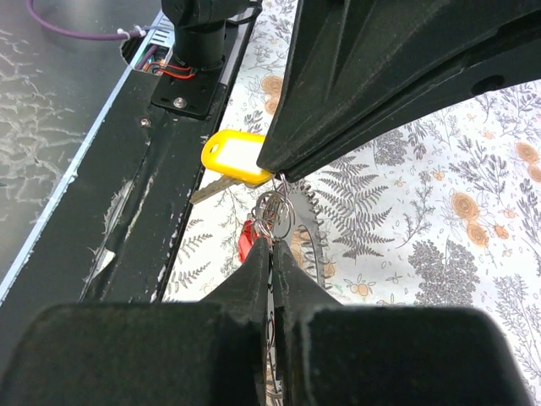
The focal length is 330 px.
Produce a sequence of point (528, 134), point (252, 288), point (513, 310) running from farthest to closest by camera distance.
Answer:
point (528, 134)
point (513, 310)
point (252, 288)

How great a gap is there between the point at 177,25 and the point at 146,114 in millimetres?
107

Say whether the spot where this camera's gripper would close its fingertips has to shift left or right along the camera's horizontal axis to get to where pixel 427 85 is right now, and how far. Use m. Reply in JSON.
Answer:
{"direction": "right", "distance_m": 0.050}

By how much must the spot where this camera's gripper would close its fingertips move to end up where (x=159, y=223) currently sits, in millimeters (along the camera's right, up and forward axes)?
(-117, 1, 191)

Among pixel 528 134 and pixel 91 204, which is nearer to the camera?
pixel 91 204

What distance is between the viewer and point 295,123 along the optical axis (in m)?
0.126

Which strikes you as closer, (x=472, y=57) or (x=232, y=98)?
(x=472, y=57)

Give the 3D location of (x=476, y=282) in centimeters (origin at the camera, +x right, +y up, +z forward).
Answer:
(23.8, -8.9, 38.4)

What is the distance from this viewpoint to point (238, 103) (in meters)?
0.438

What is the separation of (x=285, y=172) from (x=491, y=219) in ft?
1.360

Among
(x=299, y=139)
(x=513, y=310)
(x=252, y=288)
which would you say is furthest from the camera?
(x=513, y=310)

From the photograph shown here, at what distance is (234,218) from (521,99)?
0.564 meters

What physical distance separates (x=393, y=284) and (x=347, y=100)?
0.300 m

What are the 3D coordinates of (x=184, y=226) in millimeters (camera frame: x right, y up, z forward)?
(-93, -20, 346)

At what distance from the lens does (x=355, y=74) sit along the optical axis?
0.111m

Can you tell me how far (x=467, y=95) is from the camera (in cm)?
10.9

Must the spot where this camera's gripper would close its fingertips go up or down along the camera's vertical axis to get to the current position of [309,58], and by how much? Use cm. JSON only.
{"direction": "up", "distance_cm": 7.8}

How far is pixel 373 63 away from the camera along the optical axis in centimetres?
10.1

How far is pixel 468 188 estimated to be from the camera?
0.452 m

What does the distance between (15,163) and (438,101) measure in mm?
392

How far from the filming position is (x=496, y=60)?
0.096 meters

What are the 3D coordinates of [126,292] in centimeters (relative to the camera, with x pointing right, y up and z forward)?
(-13.6, -7.9, 30.4)

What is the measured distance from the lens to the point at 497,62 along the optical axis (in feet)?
0.317

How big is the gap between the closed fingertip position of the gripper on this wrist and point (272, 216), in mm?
16

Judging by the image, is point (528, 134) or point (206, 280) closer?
point (206, 280)

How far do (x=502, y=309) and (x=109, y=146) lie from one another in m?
0.482

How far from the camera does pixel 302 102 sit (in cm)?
12.7
